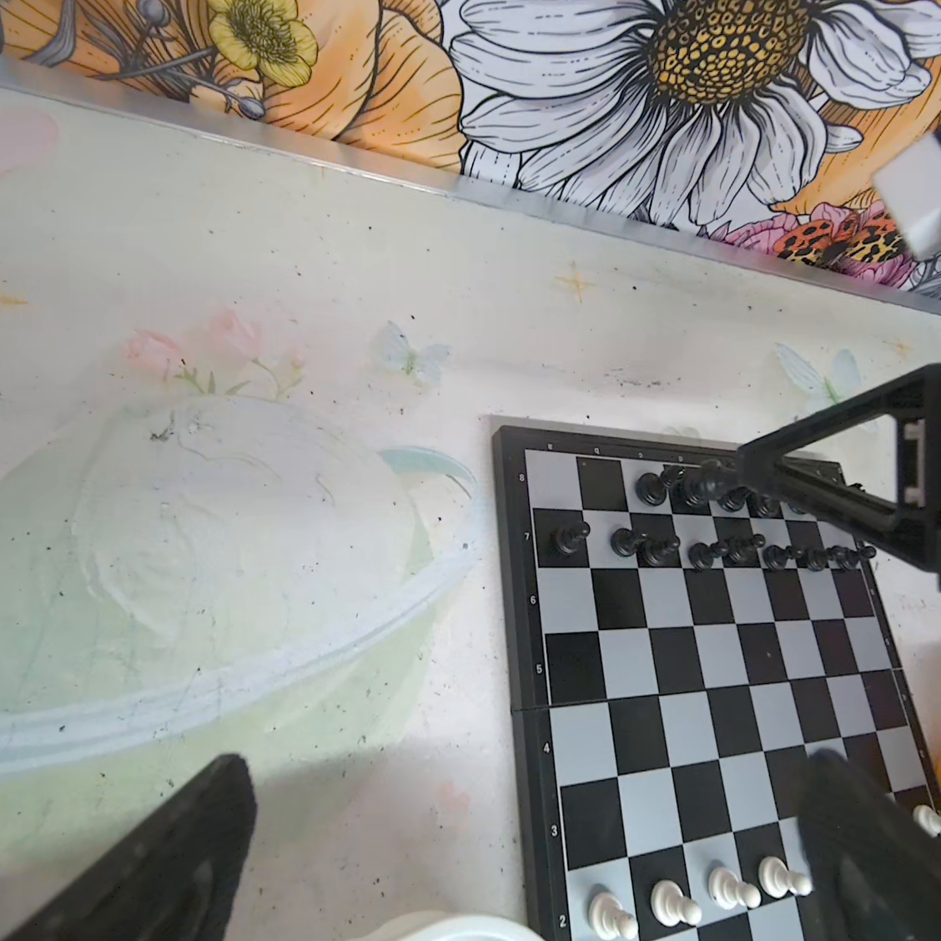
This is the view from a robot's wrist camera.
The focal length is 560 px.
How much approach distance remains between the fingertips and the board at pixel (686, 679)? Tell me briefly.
6.6 in forward.
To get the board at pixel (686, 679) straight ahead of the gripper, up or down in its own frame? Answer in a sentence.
For pointing at the board at pixel (686, 679), the required vertical shift in the gripper frame is down.
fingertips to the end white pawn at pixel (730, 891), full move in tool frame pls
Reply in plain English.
3.8 in to the right, 7.8 in down and 3.6 in forward in the hand's frame.
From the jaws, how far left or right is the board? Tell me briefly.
For the board: 3.5 in to the right.
